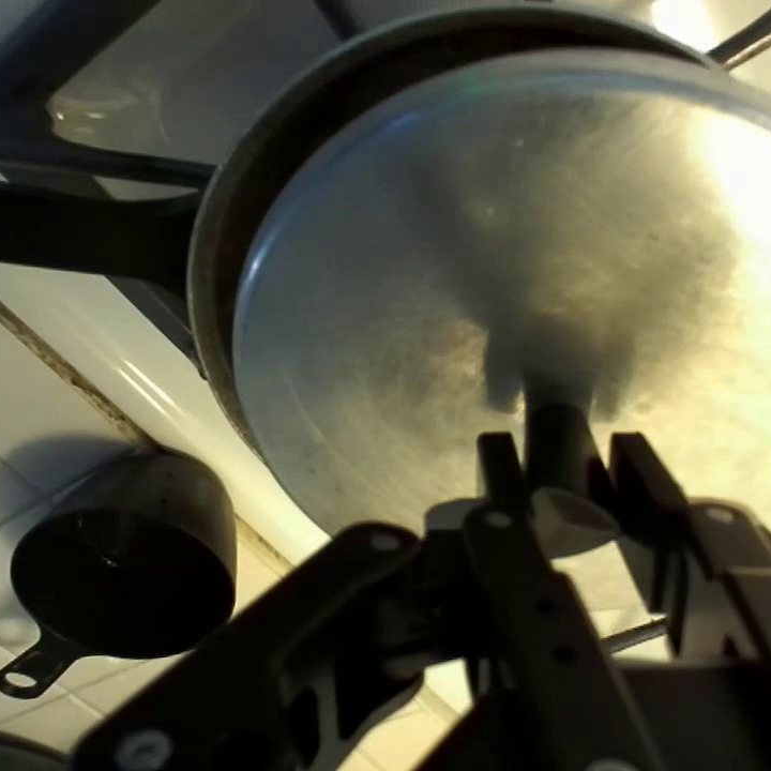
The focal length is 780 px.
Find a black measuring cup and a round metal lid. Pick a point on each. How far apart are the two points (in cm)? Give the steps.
Black measuring cup: pixel (164, 514), depth ~ 31.2 cm
Round metal lid: pixel (399, 322), depth ~ 16.6 cm
Difference in the image plane ~ 11.7 cm
Depth difference = 31.2 - 16.6 = 14.6 cm
Straight-line distance = sqrt(difference in the image plane**2 + depth difference**2) = sqrt(11.7**2 + 14.6**2) = 18.7 cm
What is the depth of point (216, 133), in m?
0.264
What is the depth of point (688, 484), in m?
0.184
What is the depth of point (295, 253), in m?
0.159
